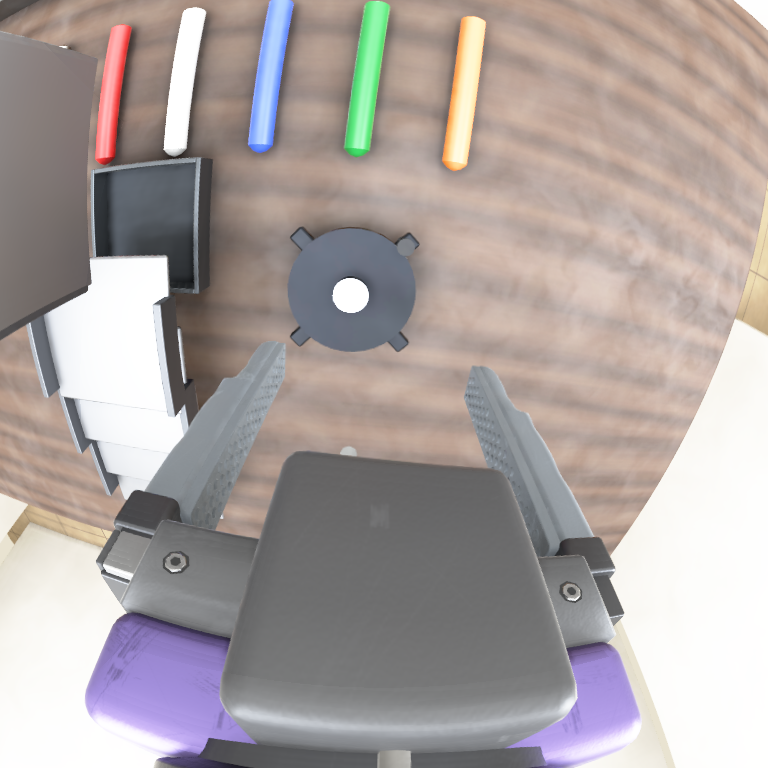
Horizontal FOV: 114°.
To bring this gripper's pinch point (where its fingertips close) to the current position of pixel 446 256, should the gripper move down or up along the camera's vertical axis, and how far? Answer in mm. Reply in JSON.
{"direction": "up", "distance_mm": 92}

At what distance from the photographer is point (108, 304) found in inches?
7.99

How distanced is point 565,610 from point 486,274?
0.275 metres

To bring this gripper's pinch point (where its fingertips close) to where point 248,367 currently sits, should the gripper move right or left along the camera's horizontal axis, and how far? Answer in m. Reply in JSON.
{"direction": "left", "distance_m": 0.047}

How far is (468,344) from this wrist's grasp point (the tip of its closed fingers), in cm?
17.1

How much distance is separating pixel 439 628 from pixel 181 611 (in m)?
0.040

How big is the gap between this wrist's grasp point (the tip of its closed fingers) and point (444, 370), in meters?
0.172

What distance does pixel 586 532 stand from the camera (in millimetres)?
82

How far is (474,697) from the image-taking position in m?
0.023

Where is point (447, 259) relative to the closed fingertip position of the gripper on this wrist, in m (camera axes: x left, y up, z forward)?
(-0.052, 0.090, 0.117)

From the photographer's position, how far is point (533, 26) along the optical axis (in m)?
0.191

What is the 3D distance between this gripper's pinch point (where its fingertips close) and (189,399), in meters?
0.156

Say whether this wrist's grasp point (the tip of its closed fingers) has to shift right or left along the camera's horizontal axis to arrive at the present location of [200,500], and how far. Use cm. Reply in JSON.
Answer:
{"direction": "left", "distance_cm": 3.9}

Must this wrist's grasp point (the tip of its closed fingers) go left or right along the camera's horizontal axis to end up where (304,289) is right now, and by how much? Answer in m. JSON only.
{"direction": "left", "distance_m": 0.052}

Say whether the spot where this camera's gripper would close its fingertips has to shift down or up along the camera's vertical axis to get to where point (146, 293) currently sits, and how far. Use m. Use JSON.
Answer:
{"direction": "up", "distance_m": 0.050}

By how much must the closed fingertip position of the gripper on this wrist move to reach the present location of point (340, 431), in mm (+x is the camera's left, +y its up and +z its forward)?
(38, -50, 190)

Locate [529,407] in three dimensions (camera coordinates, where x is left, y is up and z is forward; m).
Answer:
(-0.139, -0.023, 0.352)

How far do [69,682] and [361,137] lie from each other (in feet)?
7.200

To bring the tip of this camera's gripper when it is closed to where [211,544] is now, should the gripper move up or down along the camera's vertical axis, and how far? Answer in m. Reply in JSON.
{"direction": "down", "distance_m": 0.033}

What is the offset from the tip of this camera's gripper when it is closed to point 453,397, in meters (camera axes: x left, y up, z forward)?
(-0.065, -0.018, 0.176)
